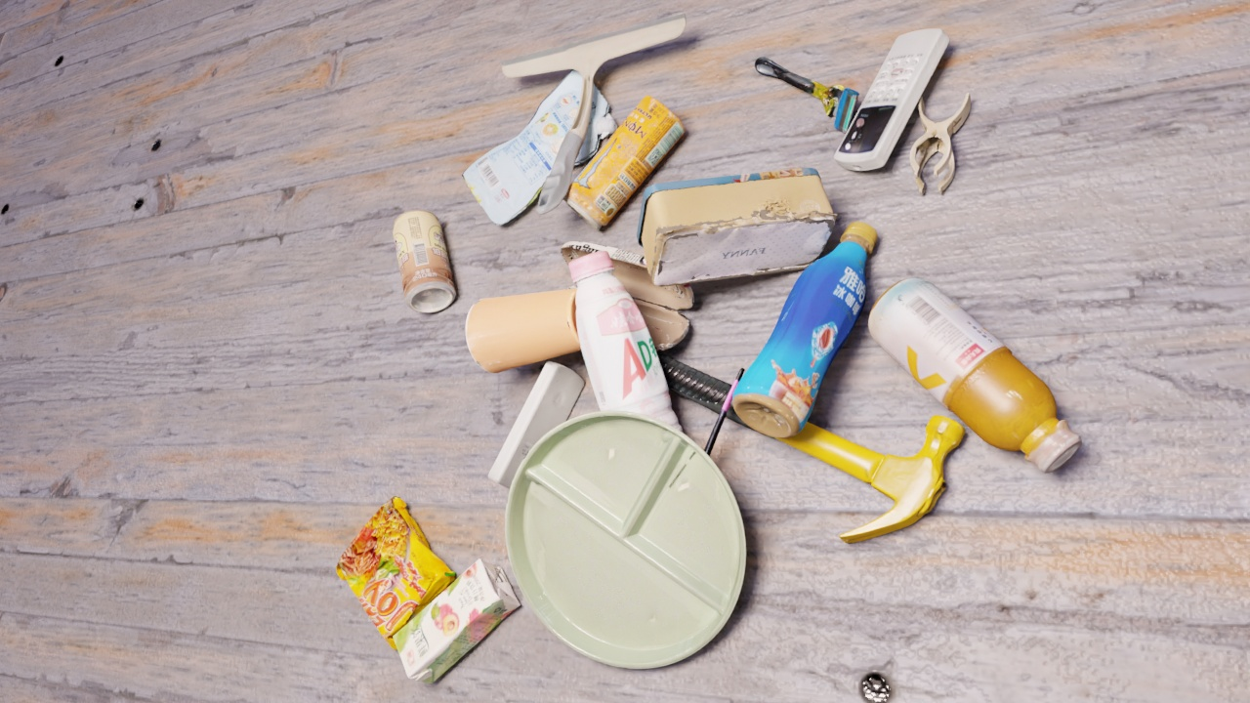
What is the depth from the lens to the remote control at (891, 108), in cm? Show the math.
Edge pixels: (928, 29), (853, 171)
True span across the line of sight ≈ 15.4 cm
Apparent span = √((928 - 853)² + (171 - 29)²) = 161 px
Focal length ≈ 900 px
Distance from the camera = focal length · true span / apparent span = 900 · 15.4 / 161 = 86.1 cm
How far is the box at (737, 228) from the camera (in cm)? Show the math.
Edge pixels: (639, 239), (836, 216)
True span across the line of sight ≈ 18.2 cm
Apparent span = √((836 - 639)² + (239 - 216)²) = 198 px
Distance from the camera = focal length · true span / apparent span = 900 · 18.2 / 198 = 82.7 cm
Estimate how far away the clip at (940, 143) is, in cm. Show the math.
Edge pixels: (969, 93), (920, 194)
True span across the line of sight ≈ 10.3 cm
Apparent span = √((969 - 920)² + (194 - 93)²) = 112 px
Distance from the camera = focal length · true span / apparent span = 900 · 10.3 / 112 = 82.8 cm
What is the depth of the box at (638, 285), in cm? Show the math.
Edge pixels: (568, 241), (676, 346)
True span across the line of sight ≈ 15.1 cm
Apparent span = √((676 - 568)² + (346 - 241)²) = 151 px
Distance from the camera = focal length · true span / apparent span = 900 · 15.1 / 151 = 90.0 cm
